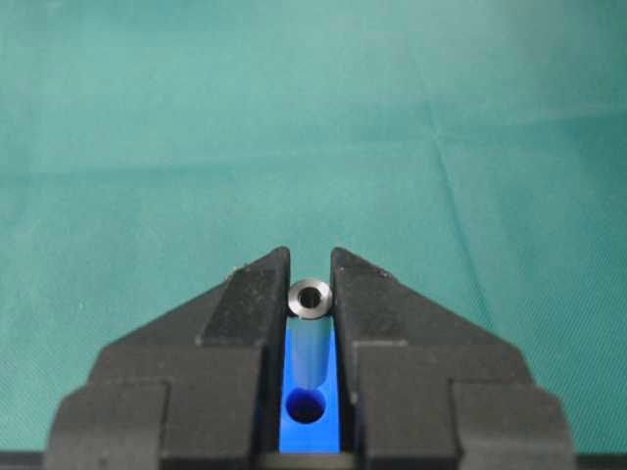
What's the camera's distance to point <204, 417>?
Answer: 7.9 cm
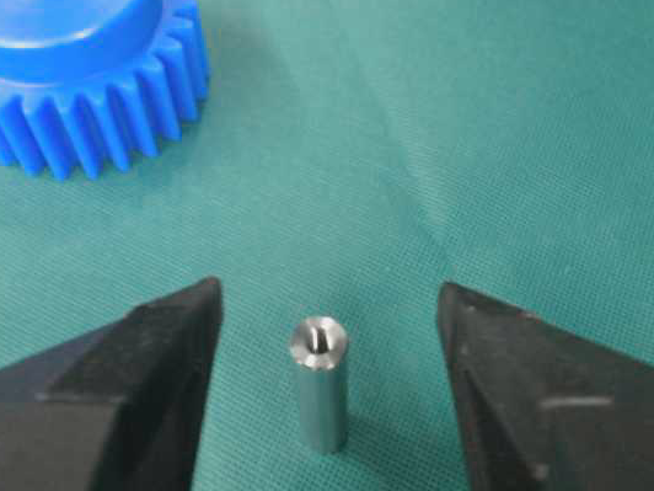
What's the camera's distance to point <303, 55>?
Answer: 27.1 cm
